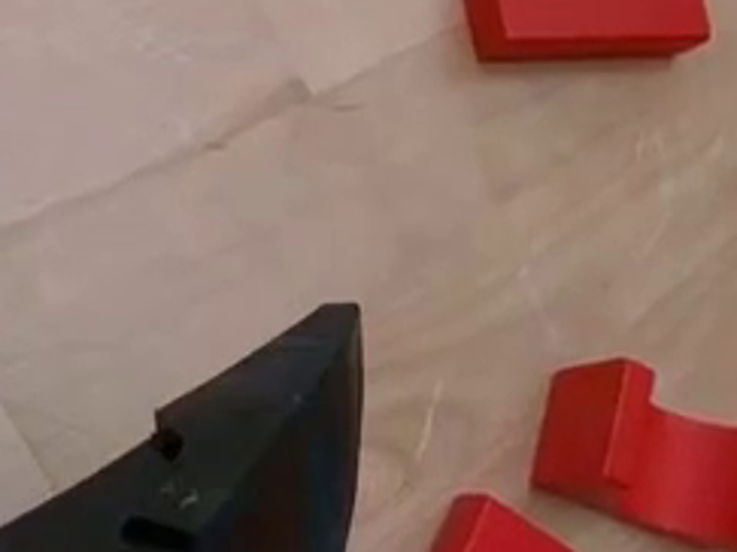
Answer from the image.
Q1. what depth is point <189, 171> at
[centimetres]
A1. approximately 22.3 cm

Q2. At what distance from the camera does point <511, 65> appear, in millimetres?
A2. approximately 265 mm

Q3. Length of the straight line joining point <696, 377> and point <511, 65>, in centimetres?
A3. approximately 10.3 cm

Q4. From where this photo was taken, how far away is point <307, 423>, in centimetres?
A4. approximately 8.3 cm

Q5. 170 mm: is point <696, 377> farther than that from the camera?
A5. yes

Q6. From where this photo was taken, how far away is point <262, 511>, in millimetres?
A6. approximately 73 mm

